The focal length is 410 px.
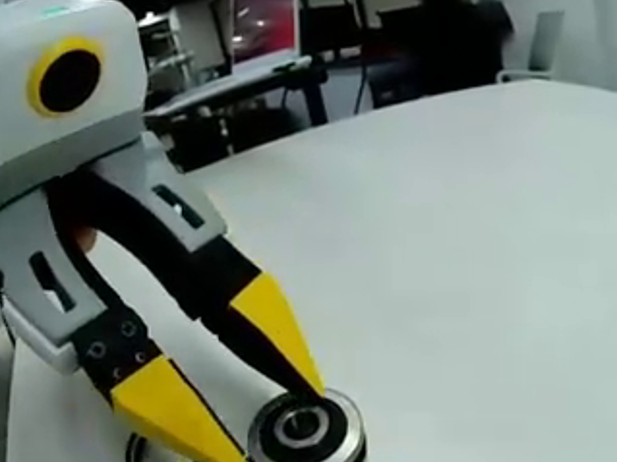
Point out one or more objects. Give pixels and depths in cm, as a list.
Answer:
- metal wheel (306, 445): 12.2 cm

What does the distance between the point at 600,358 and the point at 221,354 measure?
18.8 centimetres

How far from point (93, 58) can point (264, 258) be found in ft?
0.627

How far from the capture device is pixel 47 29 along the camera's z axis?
95mm

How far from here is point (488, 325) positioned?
0.593 feet

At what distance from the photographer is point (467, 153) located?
398mm

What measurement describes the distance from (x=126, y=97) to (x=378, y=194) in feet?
0.799

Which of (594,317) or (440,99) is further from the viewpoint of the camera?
(440,99)

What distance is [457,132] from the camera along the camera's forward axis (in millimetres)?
477

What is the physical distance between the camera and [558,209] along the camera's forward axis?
266 mm

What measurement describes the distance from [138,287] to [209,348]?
11.2 cm

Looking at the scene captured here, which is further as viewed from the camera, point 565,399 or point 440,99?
point 440,99

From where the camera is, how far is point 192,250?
0.143 meters

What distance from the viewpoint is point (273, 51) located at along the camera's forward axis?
0.660 metres

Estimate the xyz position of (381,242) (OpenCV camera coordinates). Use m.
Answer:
(0.049, 0.007, 0.270)

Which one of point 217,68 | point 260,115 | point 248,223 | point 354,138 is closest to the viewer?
point 248,223

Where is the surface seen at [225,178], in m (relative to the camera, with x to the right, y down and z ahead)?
(-0.098, -0.063, 0.478)

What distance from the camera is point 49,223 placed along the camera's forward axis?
12.3 centimetres
